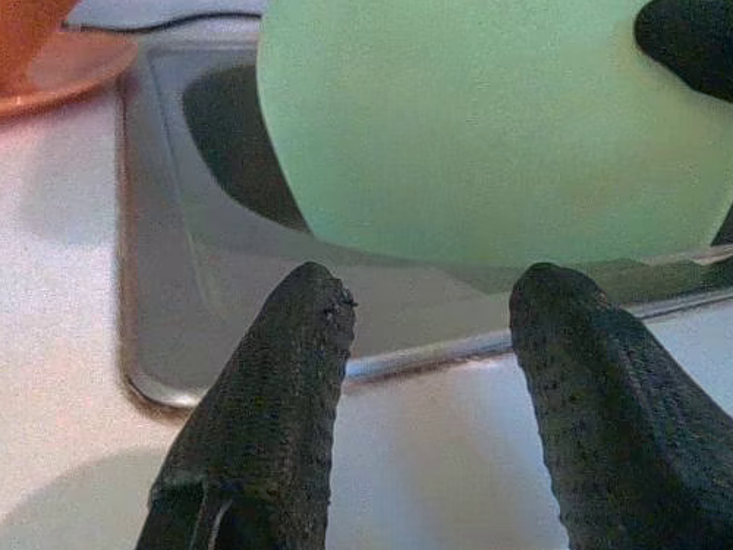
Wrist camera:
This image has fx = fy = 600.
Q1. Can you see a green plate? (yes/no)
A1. yes

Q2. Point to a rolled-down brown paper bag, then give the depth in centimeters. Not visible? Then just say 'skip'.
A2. skip

